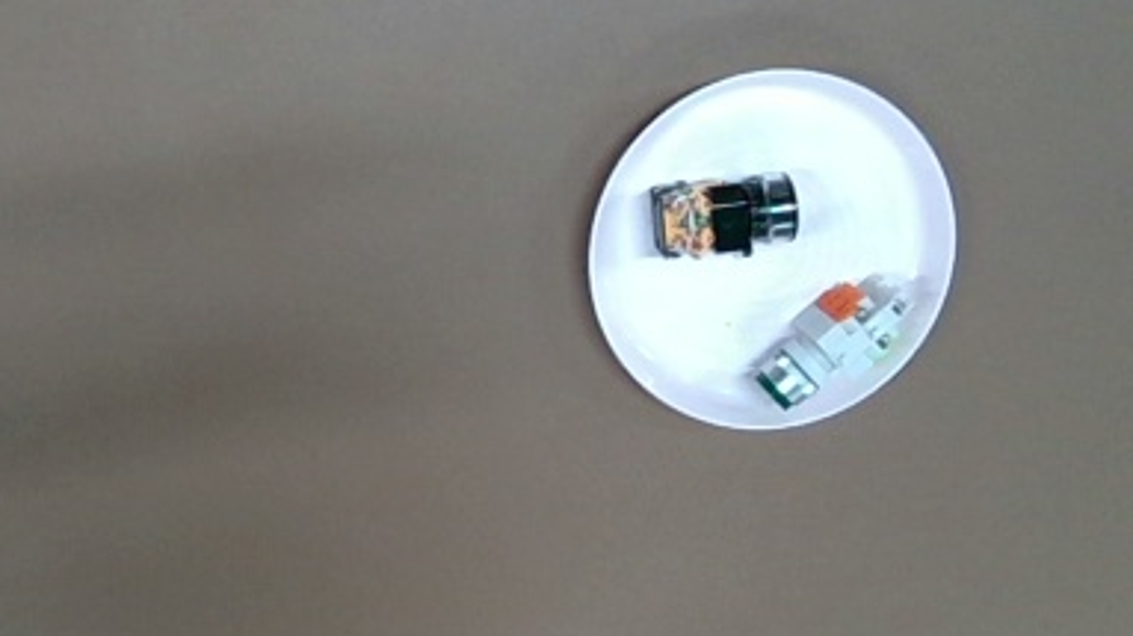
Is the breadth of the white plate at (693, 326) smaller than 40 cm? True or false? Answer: true
